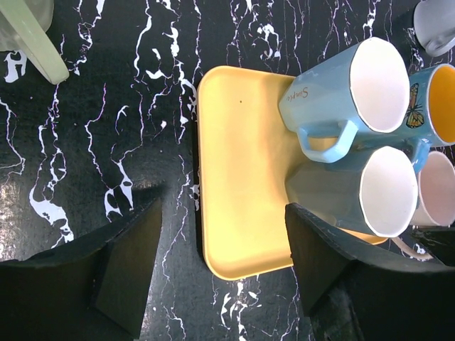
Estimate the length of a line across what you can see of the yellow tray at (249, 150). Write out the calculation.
True span ≈ 22.1 cm
Opposite edges: (249, 70), (258, 273)
Span in pixels = √((258 - 249)² + (273 - 70)²) = 203 px
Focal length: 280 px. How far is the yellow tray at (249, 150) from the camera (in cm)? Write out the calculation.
Distance = focal length × true span / span in pixels = 280 × 22.1 / 203 = 30.5 cm
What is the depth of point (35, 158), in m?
0.218
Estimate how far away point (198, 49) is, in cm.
28.3
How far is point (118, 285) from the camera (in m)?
0.088
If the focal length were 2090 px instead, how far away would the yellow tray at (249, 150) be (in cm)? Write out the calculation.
Distance = focal length × true span / span in pixels = 2090 × 22.1 / 203 = 227.5 cm
